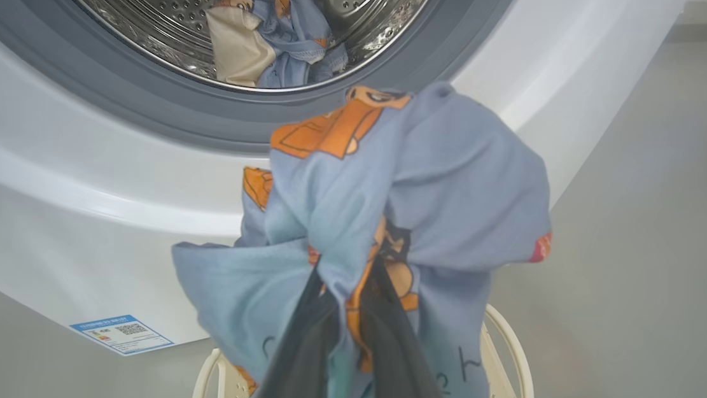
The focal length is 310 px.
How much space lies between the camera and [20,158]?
0.658ft

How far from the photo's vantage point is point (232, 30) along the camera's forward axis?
1.073 feet

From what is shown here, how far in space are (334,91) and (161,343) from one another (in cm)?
38.3

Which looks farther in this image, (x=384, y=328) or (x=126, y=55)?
(x=126, y=55)

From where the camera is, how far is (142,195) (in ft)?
0.820

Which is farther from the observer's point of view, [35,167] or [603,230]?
[603,230]

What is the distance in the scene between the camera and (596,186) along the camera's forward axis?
65.0cm

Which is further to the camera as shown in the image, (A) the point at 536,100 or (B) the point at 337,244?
(A) the point at 536,100

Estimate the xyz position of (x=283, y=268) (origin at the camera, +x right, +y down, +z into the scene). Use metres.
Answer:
(-0.021, 0.021, 0.095)

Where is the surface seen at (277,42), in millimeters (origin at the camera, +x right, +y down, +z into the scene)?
(-81, -167, 333)

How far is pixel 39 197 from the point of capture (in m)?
0.208

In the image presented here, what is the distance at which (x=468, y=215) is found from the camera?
0.093 metres

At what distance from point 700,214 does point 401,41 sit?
0.758 meters

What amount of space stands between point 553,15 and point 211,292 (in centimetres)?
28.4

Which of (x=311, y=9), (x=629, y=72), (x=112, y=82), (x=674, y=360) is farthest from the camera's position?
(x=674, y=360)

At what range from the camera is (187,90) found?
0.250 metres

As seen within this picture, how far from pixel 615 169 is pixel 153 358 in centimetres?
96.3

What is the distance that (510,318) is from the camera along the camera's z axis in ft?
1.532

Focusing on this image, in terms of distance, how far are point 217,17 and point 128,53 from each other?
0.126 m

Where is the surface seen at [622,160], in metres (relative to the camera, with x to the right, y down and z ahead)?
(0.632, -0.090, 0.708)

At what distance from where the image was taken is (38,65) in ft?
0.562

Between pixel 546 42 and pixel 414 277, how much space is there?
24.5cm

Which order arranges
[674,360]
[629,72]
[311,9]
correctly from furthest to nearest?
1. [674,360]
2. [311,9]
3. [629,72]
